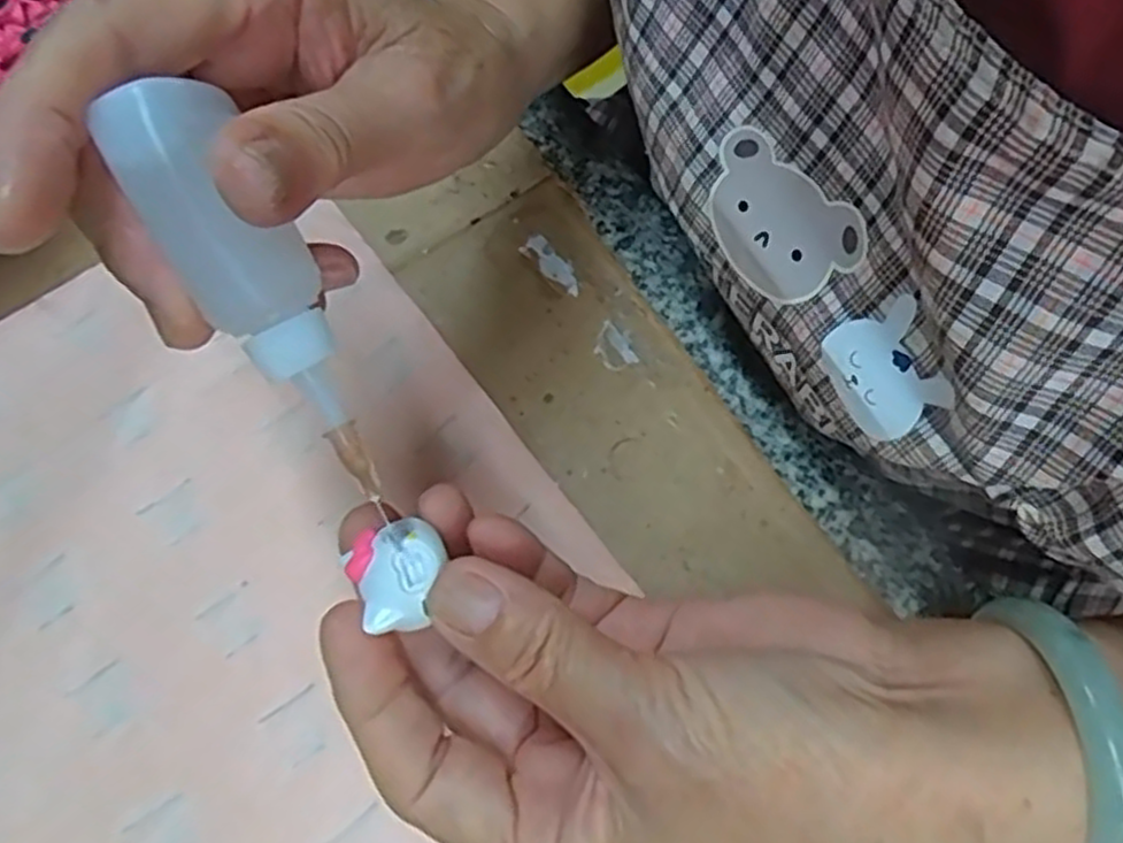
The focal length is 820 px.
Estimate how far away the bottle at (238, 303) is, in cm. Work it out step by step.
Edge pixels: (127, 83), (387, 519)
Real span ≈ 10.4 cm
Span in the image = √((387 − 127)² + (519 − 83)²) = 508 px
Distance = focal length × real span / span in the image = 820 × 10.4 / 508 = 16.8 cm
